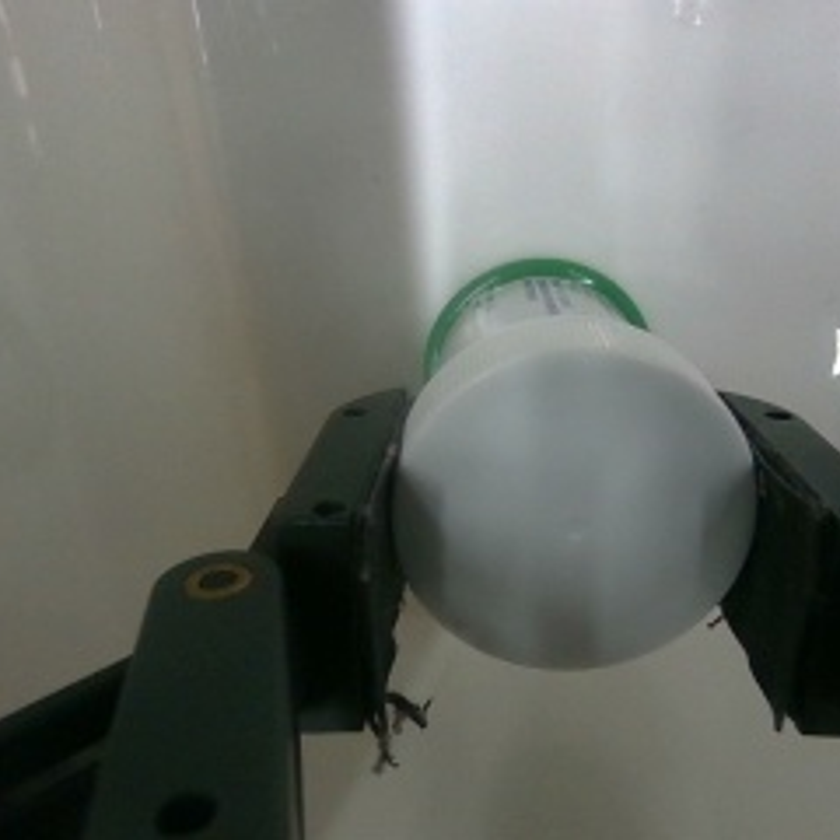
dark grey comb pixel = Not found.
